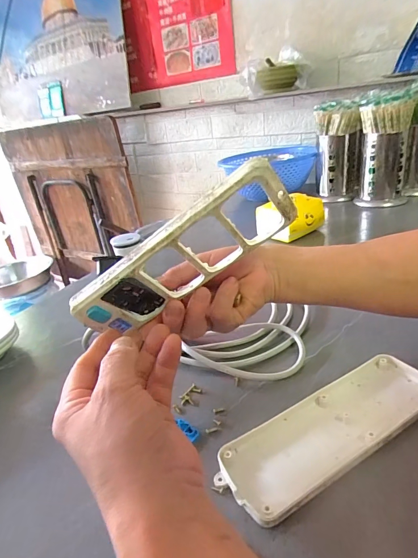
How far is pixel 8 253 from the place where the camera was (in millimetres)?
1897

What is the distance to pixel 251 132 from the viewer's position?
1.134 meters

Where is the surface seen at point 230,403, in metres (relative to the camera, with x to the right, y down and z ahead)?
(0.022, 0.123, 0.345)

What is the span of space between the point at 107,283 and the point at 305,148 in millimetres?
960

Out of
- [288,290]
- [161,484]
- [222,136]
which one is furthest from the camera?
[222,136]

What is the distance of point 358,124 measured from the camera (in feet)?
2.779

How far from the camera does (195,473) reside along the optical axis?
8.07 inches

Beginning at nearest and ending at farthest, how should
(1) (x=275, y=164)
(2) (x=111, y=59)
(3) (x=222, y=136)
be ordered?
(1) (x=275, y=164) < (3) (x=222, y=136) < (2) (x=111, y=59)

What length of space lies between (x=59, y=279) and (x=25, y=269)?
25.8cm

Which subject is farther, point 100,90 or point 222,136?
point 100,90

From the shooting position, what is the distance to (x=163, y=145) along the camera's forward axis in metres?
1.319

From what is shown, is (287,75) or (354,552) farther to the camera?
(287,75)

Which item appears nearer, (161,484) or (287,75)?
(161,484)

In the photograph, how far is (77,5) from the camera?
4.472ft

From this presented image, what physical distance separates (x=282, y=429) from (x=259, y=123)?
1.052 meters

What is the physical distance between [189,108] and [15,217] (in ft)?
4.068

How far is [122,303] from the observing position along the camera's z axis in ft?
1.001

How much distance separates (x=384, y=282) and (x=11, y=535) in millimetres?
372

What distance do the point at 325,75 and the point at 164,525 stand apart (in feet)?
3.951

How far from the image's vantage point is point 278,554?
0.224 metres

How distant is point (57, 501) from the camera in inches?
10.83

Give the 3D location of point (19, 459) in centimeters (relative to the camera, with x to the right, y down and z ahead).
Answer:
(-17.3, 16.5, 31.8)

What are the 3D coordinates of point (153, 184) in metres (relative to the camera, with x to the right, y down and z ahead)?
(-0.226, -0.384, 1.424)
